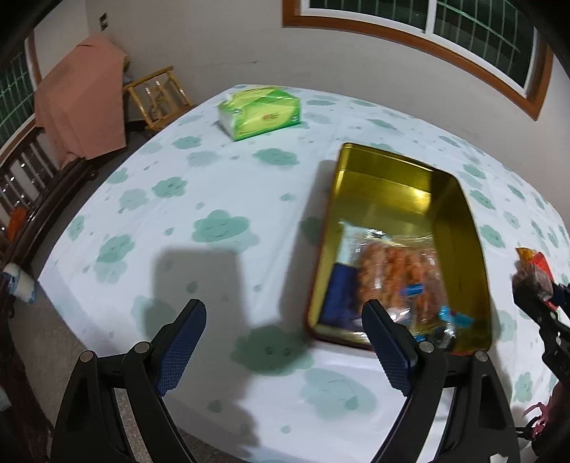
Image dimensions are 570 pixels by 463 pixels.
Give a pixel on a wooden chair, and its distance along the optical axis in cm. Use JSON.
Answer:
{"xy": [157, 96], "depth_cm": 112.2}

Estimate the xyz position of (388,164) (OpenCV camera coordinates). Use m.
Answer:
(0.139, -0.104, 0.257)

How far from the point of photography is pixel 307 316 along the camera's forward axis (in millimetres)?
139

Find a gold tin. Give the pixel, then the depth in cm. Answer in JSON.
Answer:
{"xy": [392, 185], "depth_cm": 27.5}

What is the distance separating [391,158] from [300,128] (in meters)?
0.191

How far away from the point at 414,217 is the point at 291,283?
183mm

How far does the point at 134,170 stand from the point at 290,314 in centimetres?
37.1

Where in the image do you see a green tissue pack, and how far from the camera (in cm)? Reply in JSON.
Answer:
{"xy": [260, 112], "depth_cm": 32.6}

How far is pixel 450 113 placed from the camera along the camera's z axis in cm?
76.5

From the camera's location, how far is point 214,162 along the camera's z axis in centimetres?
31.3

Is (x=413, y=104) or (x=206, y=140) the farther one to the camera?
(x=413, y=104)

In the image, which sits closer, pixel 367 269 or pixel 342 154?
pixel 367 269

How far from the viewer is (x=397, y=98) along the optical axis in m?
0.862

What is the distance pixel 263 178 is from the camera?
287mm

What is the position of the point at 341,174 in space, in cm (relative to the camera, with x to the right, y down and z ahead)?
(7.5, -8.9, 27.2)

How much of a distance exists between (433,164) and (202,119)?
1.599ft

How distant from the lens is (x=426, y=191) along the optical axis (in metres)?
0.268

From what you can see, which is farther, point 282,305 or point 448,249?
point 448,249

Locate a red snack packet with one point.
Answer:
(533, 264)

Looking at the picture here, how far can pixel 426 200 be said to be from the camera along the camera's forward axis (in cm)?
26.4

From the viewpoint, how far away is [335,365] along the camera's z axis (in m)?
0.161
